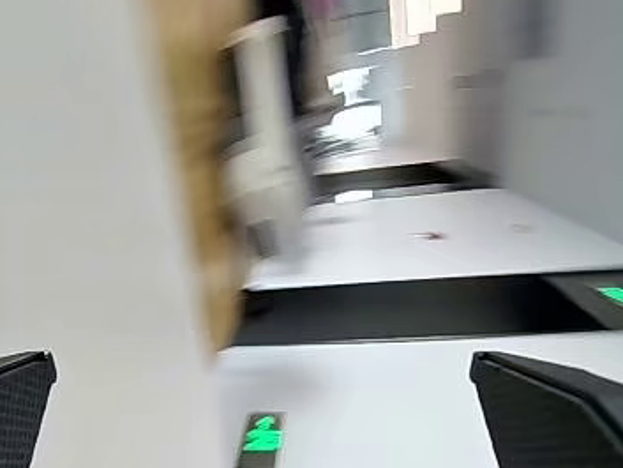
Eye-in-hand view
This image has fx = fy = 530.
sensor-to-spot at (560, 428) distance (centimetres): 7.2
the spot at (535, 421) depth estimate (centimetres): 7.8
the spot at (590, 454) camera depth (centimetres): 6.5
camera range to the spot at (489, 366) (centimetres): 9.5
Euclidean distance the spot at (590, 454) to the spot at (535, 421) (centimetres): 1.3
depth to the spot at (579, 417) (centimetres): 6.8
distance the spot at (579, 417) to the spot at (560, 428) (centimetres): 0.5
